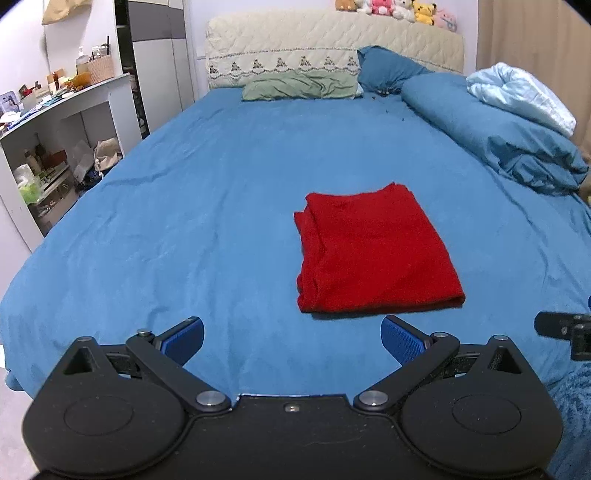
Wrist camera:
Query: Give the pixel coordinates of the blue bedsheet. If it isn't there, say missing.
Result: (207, 192)
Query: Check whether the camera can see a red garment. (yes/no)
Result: Yes
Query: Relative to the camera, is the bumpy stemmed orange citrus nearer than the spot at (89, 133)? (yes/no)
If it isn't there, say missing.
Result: missing
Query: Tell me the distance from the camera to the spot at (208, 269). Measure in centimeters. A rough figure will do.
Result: 39
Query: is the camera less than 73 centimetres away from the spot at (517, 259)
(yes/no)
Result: Yes
